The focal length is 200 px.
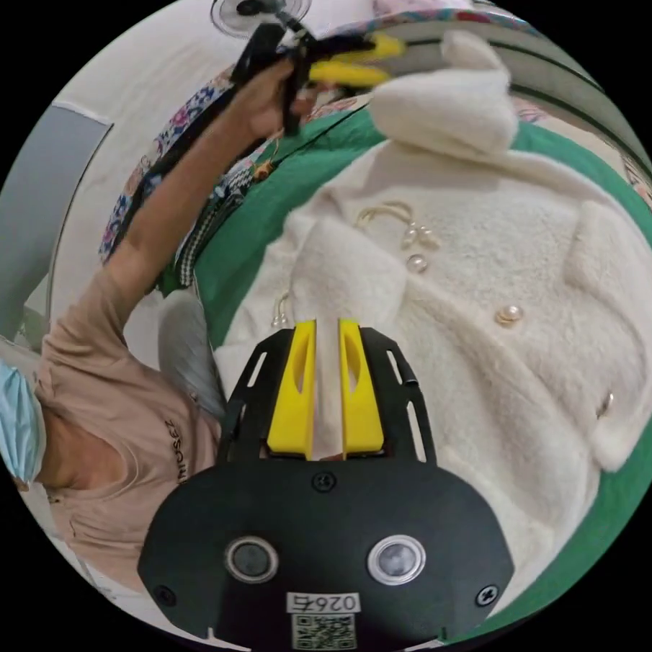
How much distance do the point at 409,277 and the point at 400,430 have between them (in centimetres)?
18.7

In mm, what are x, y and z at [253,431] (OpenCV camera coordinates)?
(-26, 37, 63)

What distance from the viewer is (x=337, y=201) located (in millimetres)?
314

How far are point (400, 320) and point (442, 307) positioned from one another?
46mm

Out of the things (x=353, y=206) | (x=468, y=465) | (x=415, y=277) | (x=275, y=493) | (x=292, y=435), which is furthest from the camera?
(x=353, y=206)

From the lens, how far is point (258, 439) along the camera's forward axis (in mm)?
61

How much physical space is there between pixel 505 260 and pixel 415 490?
0.23 meters

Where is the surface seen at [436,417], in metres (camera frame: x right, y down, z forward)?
(0.100, 0.083, 0.157)

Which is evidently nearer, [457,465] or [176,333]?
[457,465]

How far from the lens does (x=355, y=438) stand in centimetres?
6.1

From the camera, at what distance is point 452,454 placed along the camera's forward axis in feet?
0.45

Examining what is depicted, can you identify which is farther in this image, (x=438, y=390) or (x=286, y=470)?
(x=438, y=390)

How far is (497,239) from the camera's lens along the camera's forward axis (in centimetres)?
16.2

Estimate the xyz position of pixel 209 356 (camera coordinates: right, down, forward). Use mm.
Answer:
(-320, 82, 497)

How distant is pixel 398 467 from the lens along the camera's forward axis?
46 mm

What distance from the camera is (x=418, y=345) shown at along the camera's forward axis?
0.19 meters

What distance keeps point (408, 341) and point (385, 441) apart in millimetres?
151

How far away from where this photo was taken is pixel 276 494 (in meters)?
0.04

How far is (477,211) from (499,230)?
0.04m

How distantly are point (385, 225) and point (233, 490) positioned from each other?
0.989 ft

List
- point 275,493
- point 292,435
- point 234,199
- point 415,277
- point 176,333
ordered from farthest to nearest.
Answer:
point 234,199 > point 176,333 > point 415,277 > point 292,435 > point 275,493

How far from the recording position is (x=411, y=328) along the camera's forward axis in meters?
0.20

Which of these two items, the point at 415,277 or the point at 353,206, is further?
the point at 353,206
